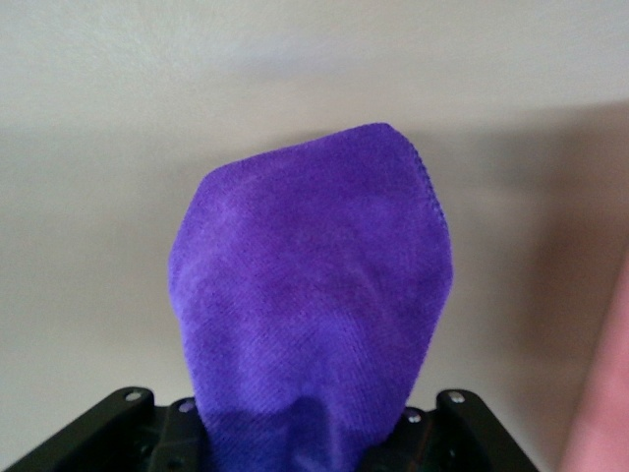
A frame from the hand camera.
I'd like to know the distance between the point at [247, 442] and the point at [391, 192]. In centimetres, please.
8.9 cm.

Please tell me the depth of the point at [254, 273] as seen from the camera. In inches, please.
4.4 in.

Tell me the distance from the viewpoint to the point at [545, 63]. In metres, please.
0.182 m.

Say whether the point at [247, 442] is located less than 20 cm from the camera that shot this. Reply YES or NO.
YES.

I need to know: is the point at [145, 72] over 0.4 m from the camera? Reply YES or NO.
NO.

